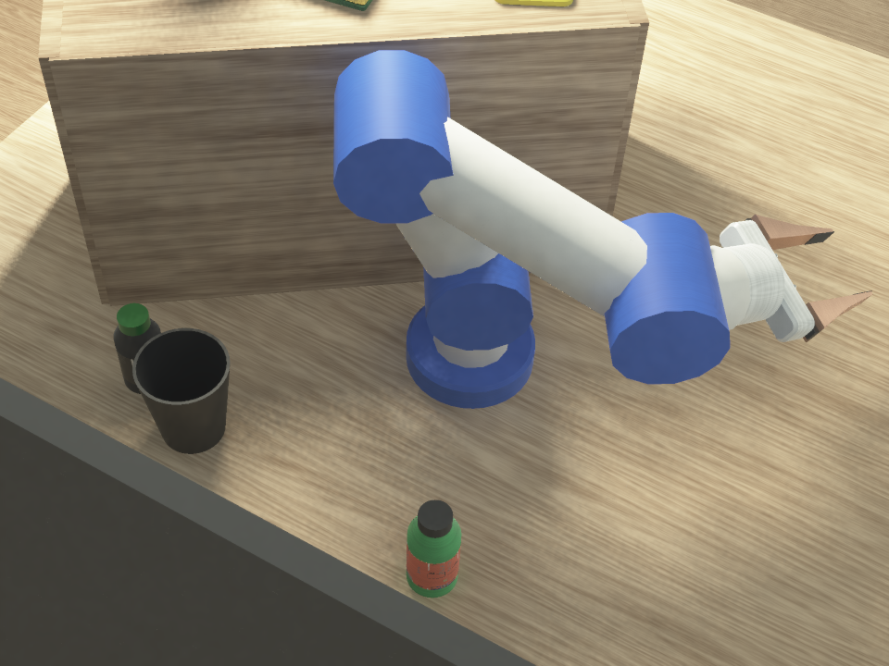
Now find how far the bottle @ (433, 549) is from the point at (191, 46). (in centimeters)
48.2 centimeters
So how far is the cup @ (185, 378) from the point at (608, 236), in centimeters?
45.2 centimeters
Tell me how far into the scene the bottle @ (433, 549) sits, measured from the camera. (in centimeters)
114.1 centimeters
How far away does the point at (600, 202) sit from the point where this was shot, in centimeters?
137.5 centimeters
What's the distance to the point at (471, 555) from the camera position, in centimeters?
122.9 centimeters
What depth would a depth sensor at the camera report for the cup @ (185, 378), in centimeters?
129.8 centimeters
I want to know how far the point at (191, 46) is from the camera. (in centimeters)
116.2 centimeters
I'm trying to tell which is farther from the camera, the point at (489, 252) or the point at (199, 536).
the point at (489, 252)
